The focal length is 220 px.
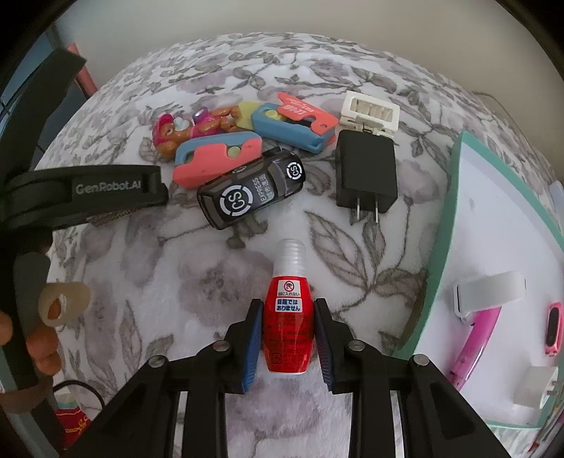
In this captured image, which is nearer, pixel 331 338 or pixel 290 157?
pixel 331 338

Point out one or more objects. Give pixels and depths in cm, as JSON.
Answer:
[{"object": "black toy car", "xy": [251, 191], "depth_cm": 12.2}, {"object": "teal-rimmed white tray", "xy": [454, 211], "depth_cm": 10.8}, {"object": "black plug charger", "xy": [365, 172], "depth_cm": 12.5}, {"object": "small red bottle", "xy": [288, 327], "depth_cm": 10.1}, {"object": "pink-helmeted toy pup", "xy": [188, 131], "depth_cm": 15.3}, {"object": "white clip", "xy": [370, 110], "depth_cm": 14.9}]

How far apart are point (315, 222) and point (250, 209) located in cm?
4.5

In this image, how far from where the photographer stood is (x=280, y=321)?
0.336 ft

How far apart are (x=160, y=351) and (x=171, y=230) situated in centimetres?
9.0

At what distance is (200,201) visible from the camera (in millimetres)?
128

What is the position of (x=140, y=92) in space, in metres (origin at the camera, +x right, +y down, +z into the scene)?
(-0.267, -0.285, 0.250)

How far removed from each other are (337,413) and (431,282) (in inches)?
3.87

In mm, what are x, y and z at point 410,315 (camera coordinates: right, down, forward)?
(81, 44, 120)

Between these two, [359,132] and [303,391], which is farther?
[359,132]

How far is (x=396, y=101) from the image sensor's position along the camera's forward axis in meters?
0.19

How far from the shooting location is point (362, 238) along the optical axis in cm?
13.9

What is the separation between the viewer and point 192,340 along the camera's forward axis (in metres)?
0.12

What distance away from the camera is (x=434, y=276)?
0.352ft

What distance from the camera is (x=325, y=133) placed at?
148 millimetres

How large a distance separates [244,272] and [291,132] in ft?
0.37

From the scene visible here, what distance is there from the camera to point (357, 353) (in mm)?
70

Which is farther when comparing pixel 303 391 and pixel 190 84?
pixel 190 84
